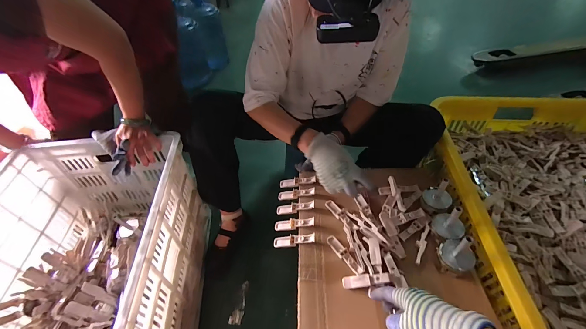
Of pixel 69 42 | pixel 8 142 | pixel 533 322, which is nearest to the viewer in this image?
pixel 533 322

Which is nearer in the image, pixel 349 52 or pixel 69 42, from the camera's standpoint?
pixel 69 42

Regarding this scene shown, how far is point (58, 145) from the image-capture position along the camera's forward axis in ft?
2.458

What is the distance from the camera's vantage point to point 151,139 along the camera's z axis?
2.457 feet

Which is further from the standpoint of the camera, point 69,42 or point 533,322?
point 69,42

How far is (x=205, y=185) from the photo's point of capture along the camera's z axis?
879 millimetres

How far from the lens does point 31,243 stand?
0.761 meters

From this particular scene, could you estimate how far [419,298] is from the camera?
378 millimetres

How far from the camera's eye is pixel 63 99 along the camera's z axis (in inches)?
29.45

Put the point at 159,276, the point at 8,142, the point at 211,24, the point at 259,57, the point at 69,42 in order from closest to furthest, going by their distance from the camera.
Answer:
the point at 69,42 → the point at 159,276 → the point at 259,57 → the point at 8,142 → the point at 211,24

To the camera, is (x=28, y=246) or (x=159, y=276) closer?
(x=159, y=276)

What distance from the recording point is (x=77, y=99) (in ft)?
2.539

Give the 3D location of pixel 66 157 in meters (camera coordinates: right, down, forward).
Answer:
(-0.687, -0.022, 0.782)

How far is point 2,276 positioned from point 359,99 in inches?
44.69

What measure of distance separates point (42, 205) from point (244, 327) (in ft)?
2.395

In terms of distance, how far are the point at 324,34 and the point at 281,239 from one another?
17.28 inches

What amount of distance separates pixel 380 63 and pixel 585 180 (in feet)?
2.324

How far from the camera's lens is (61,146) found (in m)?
0.748

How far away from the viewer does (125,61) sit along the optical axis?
0.608 meters

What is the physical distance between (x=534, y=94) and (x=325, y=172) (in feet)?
6.015

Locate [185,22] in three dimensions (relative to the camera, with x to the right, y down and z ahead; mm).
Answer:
(-676, -894, 1617)

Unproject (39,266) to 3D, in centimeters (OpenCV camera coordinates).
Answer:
(-74.8, 30.3, 76.1)

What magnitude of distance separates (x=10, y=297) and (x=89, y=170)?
1.244ft
